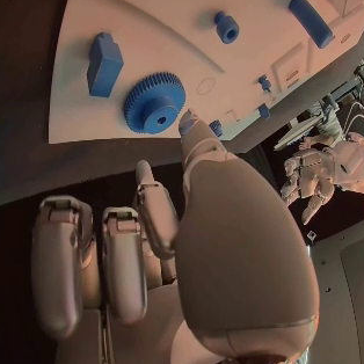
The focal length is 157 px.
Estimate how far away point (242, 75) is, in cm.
16.9
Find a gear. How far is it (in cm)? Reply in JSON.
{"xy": [153, 103], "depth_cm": 12.5}
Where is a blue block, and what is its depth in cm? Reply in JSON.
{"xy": [103, 64], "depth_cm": 6.4}
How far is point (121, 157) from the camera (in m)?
0.227
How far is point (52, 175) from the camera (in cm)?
16.4
